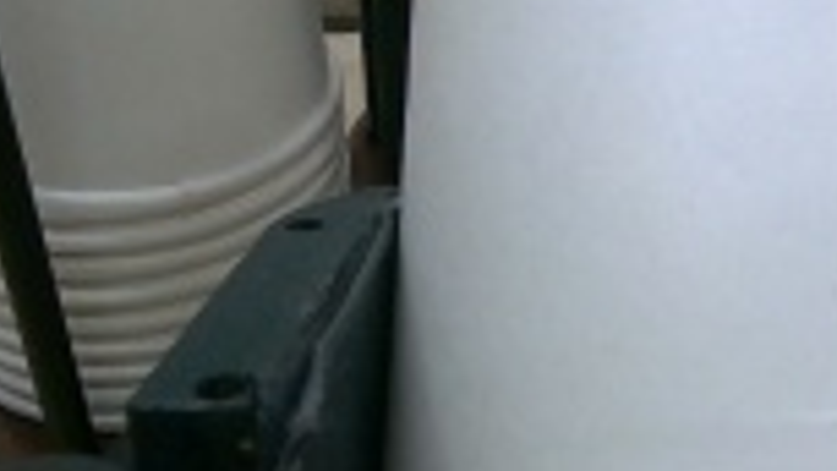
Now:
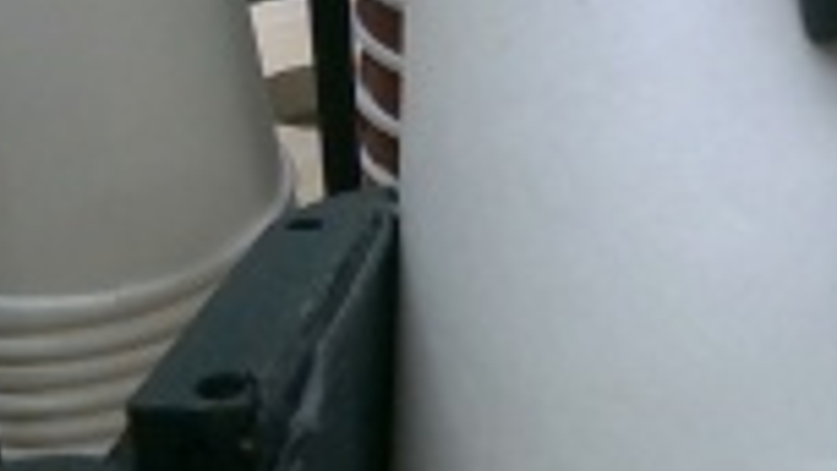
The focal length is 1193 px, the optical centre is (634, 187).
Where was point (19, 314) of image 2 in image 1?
[83, 209]
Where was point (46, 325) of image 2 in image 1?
[110, 219]
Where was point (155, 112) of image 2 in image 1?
[216, 5]
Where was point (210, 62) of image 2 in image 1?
out of view
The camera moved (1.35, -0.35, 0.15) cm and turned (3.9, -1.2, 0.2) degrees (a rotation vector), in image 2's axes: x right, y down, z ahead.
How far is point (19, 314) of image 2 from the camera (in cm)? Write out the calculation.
Same point in image 1: (83, 209)
Lens distortion: small
With the camera's turn undone = (83, 209) rotated by (-3.9, 1.2, -0.2) degrees = (111, 292)
Shift in x = 111 - 19 = 92 px
Pixels from centre = 111 - 634 = -523 px
Depth = (focal length * move right - pixels from centre * move ahead) / shift = (1193 * 1.35 - (-523) * 0.15) / 92 = (1610.55 - (-78.45)) / 92 = 1689 / 92 = 18.4 cm
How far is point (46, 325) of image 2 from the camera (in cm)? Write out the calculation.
Same point in image 1: (110, 219)
Lens distortion: small
With the camera's turn undone = (110, 219) rotated by (-3.9, 1.2, -0.2) degrees = (138, 302)
Shift in x = 138 - 46 = 92 px
Pixels from centre = 138 - 634 = -496 px
Depth = (focal length * move right - pixels from centre * move ahead) / shift = (1193 * 1.35 - (-496) * 0.15) / 92 = (1610.55 - (-74.4)) / 92 = 1684.95 / 92 = 18.3 cm
